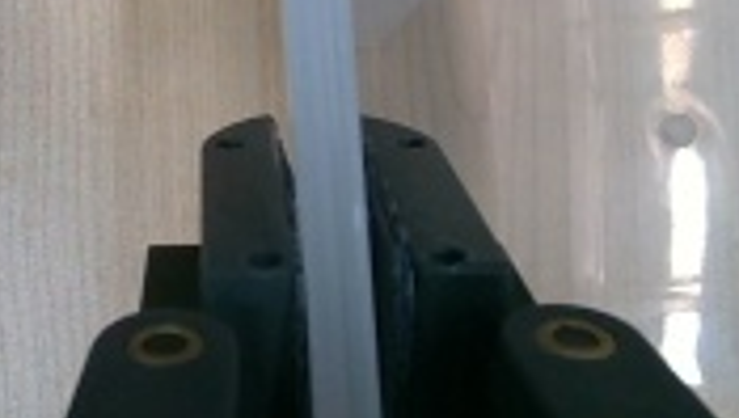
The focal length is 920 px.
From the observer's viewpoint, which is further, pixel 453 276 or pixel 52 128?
pixel 52 128

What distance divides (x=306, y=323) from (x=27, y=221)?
4.17 inches

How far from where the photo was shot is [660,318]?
0.176 meters

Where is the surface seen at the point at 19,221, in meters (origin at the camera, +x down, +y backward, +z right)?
(0.003, -0.160, -0.063)

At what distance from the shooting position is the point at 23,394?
0.161 m

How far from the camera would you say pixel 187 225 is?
0.535 feet

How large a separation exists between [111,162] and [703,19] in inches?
4.38

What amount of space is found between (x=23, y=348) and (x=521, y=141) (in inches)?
3.83

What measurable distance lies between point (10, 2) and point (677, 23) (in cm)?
12.2

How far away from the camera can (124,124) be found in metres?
0.162

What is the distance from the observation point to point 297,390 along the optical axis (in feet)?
0.241

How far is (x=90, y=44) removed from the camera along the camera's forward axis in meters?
0.160

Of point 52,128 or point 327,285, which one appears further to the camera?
point 52,128

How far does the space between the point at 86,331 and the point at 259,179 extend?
3.51 inches

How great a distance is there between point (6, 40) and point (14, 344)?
55 millimetres

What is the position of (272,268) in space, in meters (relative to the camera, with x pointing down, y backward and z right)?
(0.005, -0.072, -0.008)

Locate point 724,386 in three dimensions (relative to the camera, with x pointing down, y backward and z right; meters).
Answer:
(0.031, -0.178, 0.062)

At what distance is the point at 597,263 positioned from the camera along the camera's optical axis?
0.174 m

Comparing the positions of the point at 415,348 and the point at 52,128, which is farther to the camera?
the point at 52,128

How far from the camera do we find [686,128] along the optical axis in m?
0.176

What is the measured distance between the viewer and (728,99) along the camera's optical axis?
17.7 cm
